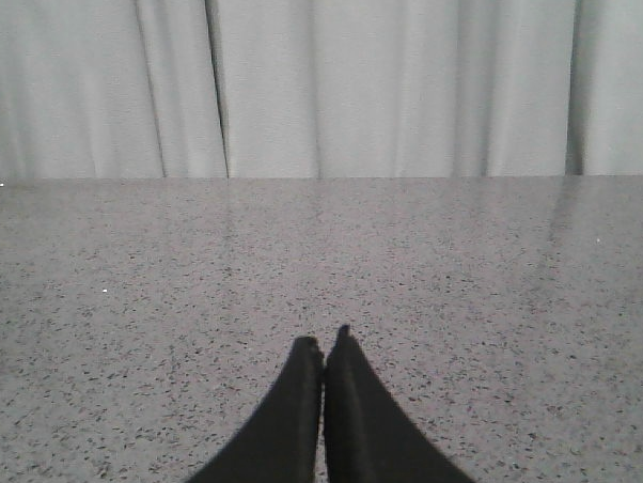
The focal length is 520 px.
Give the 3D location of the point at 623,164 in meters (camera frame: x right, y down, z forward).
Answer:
(0.354, -0.091, 0.619)

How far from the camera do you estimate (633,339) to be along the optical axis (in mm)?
302

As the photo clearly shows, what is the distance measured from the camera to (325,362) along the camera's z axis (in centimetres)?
11.1

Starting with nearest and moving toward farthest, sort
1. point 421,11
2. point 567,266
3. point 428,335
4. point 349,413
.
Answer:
point 349,413, point 428,335, point 567,266, point 421,11

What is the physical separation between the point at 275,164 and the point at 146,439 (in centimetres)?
41.0

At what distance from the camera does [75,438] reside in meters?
0.232

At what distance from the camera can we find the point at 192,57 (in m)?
0.550

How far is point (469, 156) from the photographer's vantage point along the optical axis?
2.042 ft

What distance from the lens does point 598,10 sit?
56.7 centimetres

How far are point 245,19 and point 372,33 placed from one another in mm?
136

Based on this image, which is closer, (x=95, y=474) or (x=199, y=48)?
(x=95, y=474)

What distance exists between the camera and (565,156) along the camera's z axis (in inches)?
24.72

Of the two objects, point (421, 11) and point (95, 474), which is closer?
point (95, 474)

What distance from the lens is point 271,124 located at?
58.3 centimetres

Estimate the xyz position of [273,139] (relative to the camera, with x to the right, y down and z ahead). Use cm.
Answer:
(-5.4, -11.5, 59.0)

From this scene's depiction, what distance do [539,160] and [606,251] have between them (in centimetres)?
22.7

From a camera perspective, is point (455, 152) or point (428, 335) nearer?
point (428, 335)

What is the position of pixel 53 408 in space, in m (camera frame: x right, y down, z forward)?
(-0.124, 0.077, 0.249)

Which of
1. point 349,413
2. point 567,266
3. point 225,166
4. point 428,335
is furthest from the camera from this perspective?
point 225,166

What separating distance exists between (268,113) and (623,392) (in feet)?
1.427

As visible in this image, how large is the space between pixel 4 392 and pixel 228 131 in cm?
38.3

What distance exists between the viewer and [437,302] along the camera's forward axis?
0.340m

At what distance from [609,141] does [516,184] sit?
0.424ft
